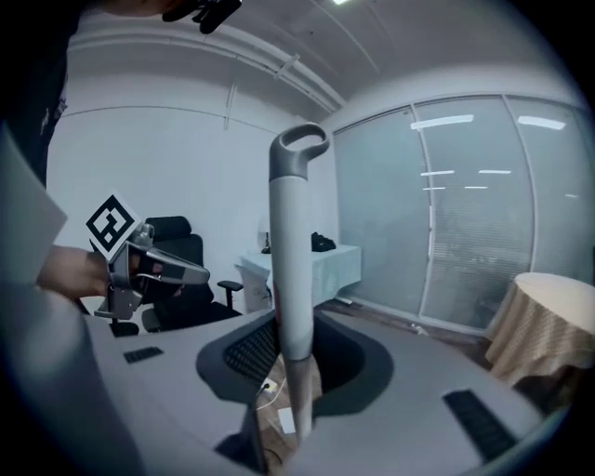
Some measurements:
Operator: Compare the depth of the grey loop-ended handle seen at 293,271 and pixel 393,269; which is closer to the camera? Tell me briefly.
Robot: Pretty sure it's the grey loop-ended handle seen at 293,271.
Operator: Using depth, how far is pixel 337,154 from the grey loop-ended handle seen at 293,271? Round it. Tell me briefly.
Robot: roughly 7 ft
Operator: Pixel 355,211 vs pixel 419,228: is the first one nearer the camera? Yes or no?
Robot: No
